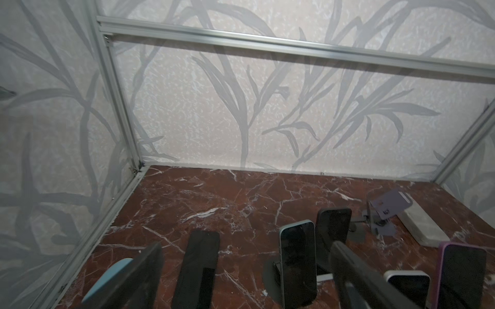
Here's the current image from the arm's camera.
what depth is the purple-edged phone at pixel (x=447, y=294) at
=> Maybe 0.278 m.
The gripper needs to line up with the dark phone at pixel (x=298, y=260); what side-to-side move does that take?
=> Best guess: 0.091 m right.
how much left or right till im lined up with the purple-edged phone at pixel (x=447, y=294)
=> Probably 0.324 m right.
The dark phone at pixel (x=298, y=260): still ahead of the fingertips after they advance 0.1 m in the direction they face? (Y/N)
=> Y
